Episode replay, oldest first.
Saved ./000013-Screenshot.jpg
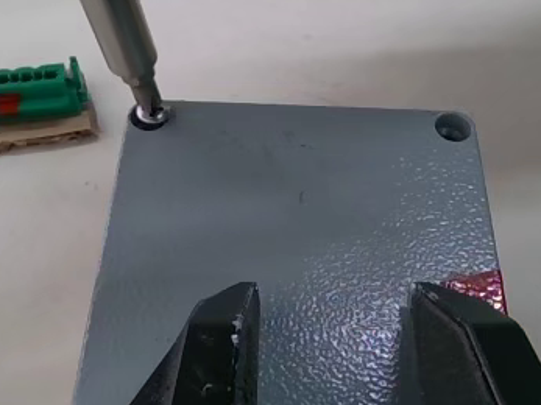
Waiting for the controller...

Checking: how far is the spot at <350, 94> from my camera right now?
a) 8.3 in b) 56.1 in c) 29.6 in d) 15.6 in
a)
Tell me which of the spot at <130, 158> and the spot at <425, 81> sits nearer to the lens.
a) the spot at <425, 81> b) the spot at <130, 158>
b)
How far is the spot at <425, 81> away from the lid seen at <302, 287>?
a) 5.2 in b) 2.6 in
a)
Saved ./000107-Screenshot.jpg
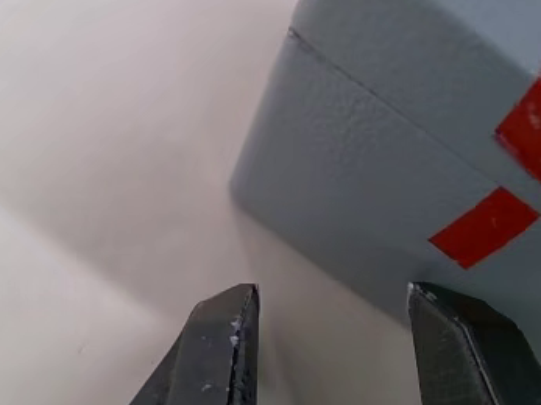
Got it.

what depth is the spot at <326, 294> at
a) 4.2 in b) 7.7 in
a)
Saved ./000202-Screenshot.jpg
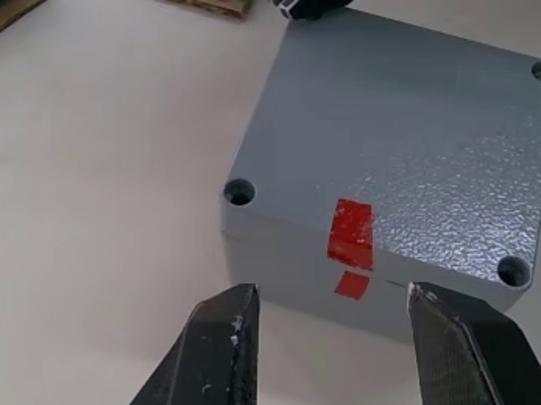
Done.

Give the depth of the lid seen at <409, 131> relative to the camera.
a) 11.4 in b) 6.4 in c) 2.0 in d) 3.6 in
b)
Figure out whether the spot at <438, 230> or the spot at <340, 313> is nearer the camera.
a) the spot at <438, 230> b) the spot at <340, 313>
a)
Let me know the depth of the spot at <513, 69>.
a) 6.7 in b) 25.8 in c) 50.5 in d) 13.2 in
a)
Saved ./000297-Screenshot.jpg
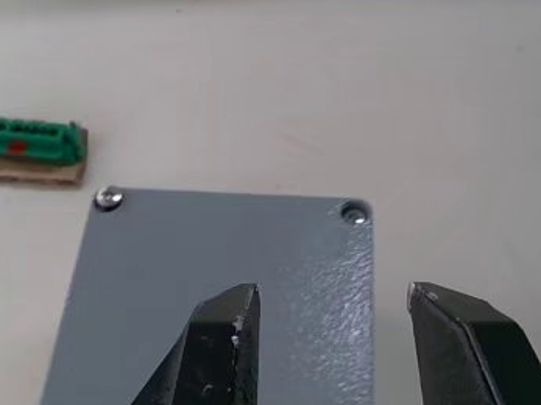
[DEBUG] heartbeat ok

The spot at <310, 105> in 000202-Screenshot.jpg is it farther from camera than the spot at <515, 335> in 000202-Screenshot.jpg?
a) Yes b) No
a)
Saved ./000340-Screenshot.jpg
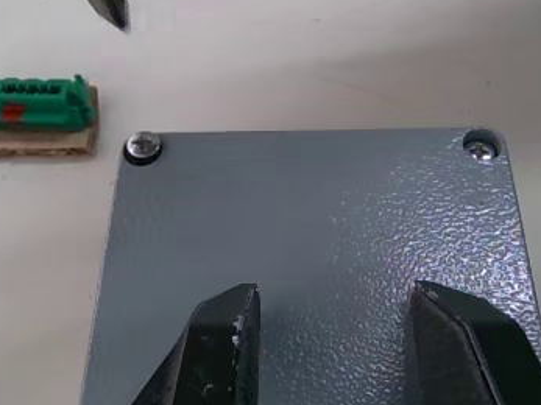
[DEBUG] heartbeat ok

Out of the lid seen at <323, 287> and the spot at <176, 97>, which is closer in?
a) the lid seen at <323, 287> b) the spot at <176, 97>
a)
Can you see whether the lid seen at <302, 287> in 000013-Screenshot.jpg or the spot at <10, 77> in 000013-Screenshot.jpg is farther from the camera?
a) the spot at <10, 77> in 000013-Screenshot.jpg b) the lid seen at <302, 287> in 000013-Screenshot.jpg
a)
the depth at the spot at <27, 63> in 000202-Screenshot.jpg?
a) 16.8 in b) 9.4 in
b)
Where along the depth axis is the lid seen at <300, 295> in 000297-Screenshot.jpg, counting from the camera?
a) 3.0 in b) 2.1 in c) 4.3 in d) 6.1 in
d)
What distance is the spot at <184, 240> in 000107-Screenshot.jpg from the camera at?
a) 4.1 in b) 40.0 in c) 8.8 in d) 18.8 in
a)
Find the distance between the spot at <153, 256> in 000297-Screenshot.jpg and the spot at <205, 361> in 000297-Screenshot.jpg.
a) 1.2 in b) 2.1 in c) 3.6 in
c)
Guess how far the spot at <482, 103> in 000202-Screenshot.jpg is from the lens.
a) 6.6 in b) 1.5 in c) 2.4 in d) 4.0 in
a)
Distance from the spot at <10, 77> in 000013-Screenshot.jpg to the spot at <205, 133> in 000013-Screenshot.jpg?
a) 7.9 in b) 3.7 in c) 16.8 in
b)
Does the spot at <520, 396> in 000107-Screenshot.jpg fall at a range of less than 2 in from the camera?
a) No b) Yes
a)
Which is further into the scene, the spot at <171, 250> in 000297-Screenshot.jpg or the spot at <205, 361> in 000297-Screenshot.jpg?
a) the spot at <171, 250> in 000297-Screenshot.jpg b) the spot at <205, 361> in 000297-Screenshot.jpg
a)
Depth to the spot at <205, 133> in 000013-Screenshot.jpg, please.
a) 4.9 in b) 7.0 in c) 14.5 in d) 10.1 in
a)
